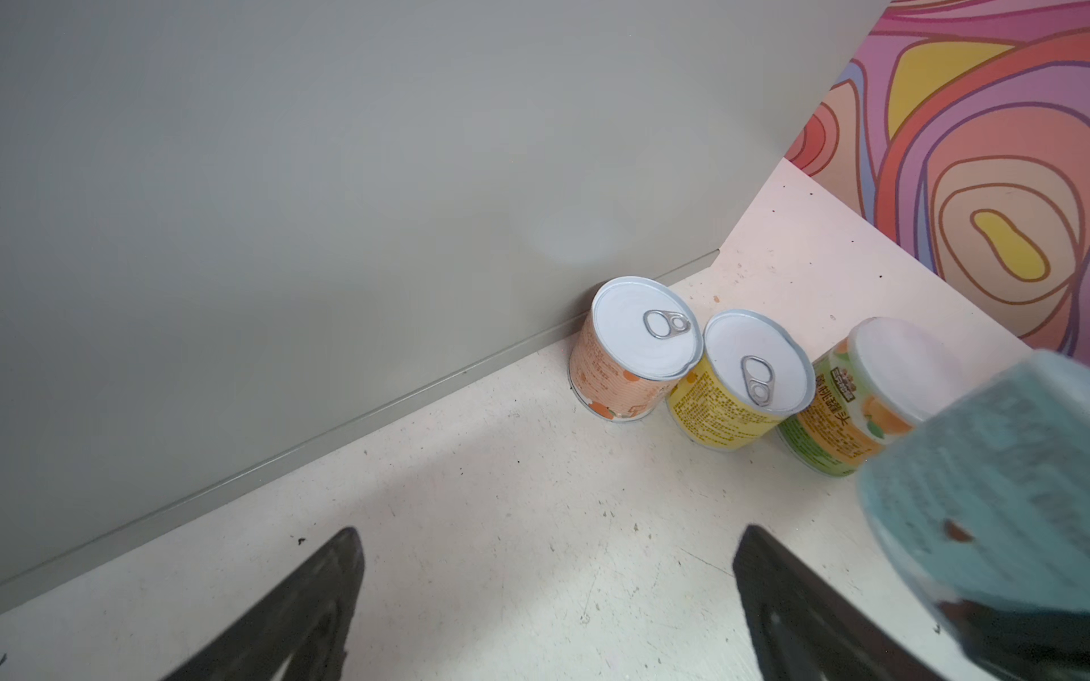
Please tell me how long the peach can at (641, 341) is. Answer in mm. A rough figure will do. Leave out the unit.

95

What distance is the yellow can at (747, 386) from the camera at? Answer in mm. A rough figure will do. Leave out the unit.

235

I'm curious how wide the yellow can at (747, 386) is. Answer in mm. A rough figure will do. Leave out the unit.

94

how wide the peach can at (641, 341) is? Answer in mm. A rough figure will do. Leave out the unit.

66

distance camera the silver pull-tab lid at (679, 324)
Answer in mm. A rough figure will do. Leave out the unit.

253

